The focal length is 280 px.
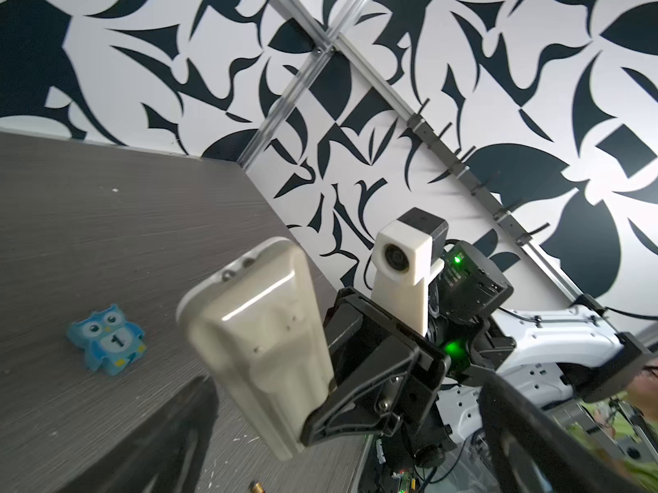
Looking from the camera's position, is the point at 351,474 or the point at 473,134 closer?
the point at 351,474

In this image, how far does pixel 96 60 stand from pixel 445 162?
2.297 feet

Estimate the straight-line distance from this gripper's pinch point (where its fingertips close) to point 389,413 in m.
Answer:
0.121

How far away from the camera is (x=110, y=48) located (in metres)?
0.463

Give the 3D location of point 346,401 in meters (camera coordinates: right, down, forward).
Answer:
(0.011, 0.082, 0.161)

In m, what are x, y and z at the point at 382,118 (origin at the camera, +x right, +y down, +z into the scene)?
(0.147, -0.326, 0.729)

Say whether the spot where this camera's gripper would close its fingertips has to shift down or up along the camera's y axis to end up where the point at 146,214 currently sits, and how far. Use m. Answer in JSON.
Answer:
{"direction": "up", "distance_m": 0.102}

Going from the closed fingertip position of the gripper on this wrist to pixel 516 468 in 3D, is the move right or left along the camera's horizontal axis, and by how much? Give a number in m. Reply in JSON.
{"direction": "right", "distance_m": 0.047}

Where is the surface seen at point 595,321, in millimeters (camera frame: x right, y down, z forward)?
(349, 91, 344)

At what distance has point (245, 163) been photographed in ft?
2.910

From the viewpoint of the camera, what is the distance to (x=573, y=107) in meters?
0.565

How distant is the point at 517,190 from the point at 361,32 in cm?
55.6

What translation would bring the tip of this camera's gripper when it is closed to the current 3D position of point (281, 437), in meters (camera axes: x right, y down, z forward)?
(-0.028, 0.042, 0.047)

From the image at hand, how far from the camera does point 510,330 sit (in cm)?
30.8

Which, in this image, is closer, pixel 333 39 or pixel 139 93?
pixel 139 93

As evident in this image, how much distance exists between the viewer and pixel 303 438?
149 mm

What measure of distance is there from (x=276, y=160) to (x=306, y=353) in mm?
821

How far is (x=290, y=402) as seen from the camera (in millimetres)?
133

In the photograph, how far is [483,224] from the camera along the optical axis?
0.670m

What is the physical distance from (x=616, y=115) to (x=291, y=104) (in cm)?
78.2

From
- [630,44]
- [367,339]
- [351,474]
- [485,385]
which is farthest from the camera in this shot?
[630,44]

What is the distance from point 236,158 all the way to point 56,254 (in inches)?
22.99

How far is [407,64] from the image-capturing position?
2.250 feet

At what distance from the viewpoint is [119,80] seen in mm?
506

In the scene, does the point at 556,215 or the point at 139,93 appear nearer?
the point at 139,93

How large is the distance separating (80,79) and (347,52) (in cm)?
57.0

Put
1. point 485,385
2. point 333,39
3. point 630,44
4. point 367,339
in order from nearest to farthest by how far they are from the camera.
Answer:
point 485,385 < point 367,339 < point 630,44 < point 333,39
